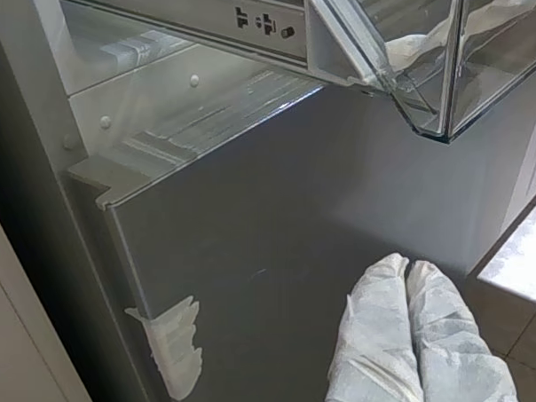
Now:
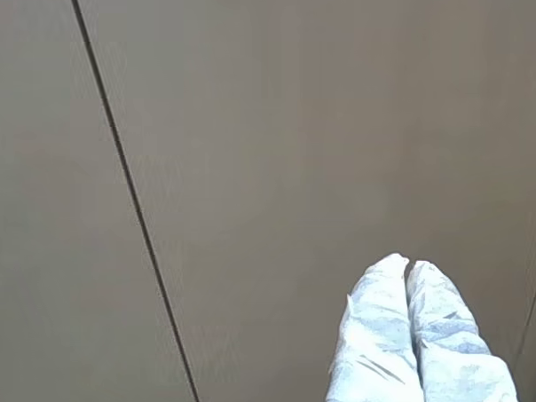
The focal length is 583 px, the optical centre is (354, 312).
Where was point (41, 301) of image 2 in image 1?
out of view
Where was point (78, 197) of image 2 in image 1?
out of view
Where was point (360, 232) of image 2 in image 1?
hidden
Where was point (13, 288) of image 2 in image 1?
out of view
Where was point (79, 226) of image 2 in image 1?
out of view
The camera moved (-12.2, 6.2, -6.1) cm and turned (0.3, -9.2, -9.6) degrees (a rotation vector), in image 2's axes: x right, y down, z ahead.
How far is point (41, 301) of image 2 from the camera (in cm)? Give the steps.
Match in image 1: out of view, so can't triangulate
Depth by eye ≈ 61.8 cm
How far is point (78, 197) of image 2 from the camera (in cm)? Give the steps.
Match in image 1: out of view, so can't triangulate
Depth by eye ≈ 54.1 cm
